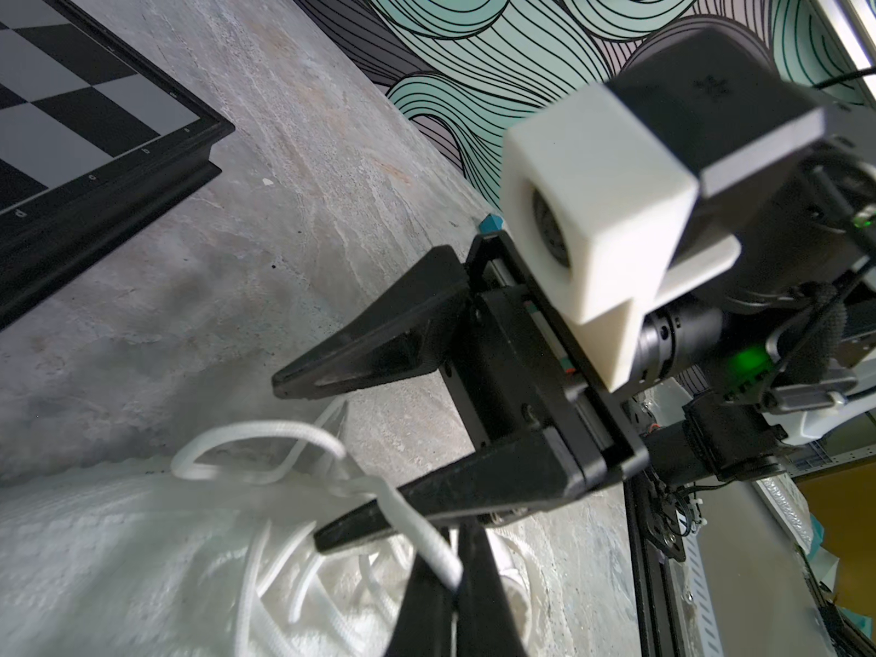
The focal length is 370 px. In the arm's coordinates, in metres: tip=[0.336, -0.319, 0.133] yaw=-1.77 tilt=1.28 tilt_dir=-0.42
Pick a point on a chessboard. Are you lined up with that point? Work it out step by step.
Chessboard: pixel (74, 140)
Where the gripper would land, going straight down: (343, 590)
Gap right in the picture ≈ -0.166 m
Gap up in the picture ≈ 0.156 m
Picture right, in the arm's axes = (cos(yaw), sin(yaw)) = (cos(-1.77), sin(-1.77)) = (-0.198, -0.980)
Picture up, in the arm's axes = (-sin(yaw), cos(yaw)) = (0.980, -0.198)
Move = gap right × picture right + gap up × picture up = -0.166 × (-0.198, -0.980) + 0.156 × (0.980, -0.198) = (0.186, 0.132) m
New position = tip + move = (0.336, -0.319) + (0.186, 0.132) = (0.522, -0.187) m
Length of the move = √(0.186² + 0.132²) = 0.228 m
Lined up (within 0.02 m)? 0.228 ≥ 0.02, so no
